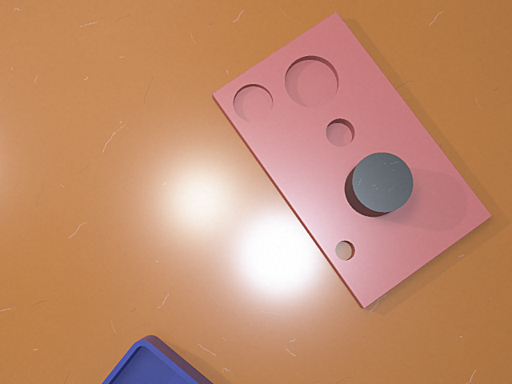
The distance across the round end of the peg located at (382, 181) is 46mm.
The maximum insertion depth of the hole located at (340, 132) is 13mm.
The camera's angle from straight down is 8 degrees.
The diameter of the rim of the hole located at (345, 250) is 16mm.
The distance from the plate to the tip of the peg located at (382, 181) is 36mm.
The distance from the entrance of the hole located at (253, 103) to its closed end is 7mm.
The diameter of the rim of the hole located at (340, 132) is 24mm.
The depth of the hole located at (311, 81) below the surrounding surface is 9mm.
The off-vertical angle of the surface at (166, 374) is 90 degrees.
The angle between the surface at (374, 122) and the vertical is 90 degrees.
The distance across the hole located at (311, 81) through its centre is 46mm.
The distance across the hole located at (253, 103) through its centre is 33mm.
